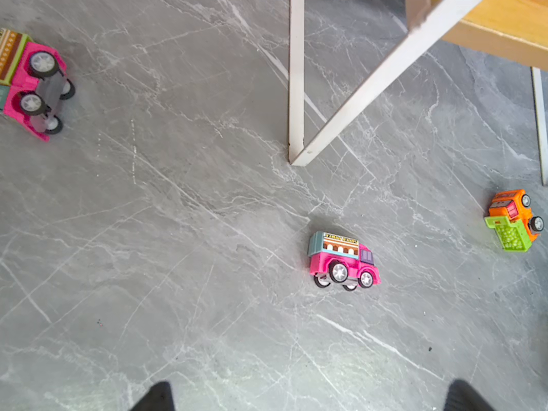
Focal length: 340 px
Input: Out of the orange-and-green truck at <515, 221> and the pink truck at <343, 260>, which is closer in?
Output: Should be the pink truck.
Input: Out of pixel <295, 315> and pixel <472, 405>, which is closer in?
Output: Should be pixel <472, 405>.
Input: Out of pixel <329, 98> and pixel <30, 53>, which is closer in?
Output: Should be pixel <30, 53>.
